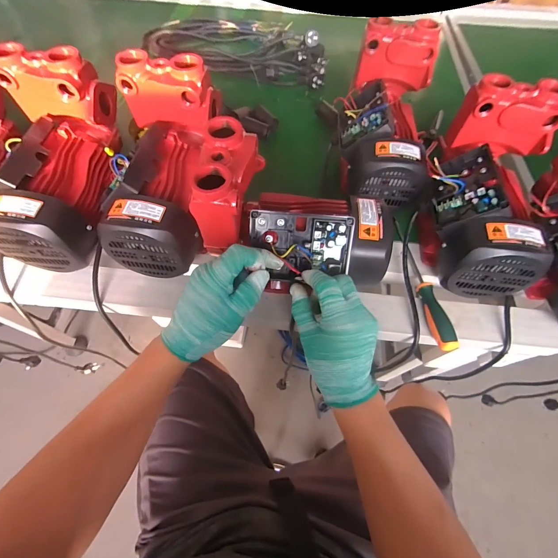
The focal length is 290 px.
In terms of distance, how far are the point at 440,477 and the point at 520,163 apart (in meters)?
0.630

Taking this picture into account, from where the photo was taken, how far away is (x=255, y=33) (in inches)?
31.36

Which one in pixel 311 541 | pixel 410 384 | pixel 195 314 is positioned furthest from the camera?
pixel 410 384

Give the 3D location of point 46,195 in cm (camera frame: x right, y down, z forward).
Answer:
(-30.0, -10.7, 37.6)

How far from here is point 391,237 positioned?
360 mm

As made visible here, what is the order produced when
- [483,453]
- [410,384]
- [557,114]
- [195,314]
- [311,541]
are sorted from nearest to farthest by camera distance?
1. [195,314]
2. [311,541]
3. [557,114]
4. [410,384]
5. [483,453]

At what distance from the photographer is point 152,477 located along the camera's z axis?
476 mm

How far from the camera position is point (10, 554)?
0.236 m

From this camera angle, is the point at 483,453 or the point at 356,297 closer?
the point at 356,297

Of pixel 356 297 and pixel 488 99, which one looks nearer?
pixel 356 297

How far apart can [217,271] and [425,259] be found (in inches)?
13.98

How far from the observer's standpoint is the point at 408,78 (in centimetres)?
49.7

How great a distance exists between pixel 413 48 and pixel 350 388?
0.515 metres

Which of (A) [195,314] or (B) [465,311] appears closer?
(A) [195,314]

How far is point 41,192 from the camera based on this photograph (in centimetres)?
38.3

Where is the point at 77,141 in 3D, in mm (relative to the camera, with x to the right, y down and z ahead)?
(-298, -204, 431)

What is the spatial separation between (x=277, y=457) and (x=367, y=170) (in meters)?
0.935

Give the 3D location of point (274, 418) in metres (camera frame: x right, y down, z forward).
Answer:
(-0.015, 0.490, 1.019)

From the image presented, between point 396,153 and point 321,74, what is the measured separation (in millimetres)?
421

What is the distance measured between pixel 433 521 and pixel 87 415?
1.126 feet

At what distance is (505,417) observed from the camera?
1.009 m

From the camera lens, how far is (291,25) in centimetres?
78.1

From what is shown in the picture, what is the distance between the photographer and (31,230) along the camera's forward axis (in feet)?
1.191
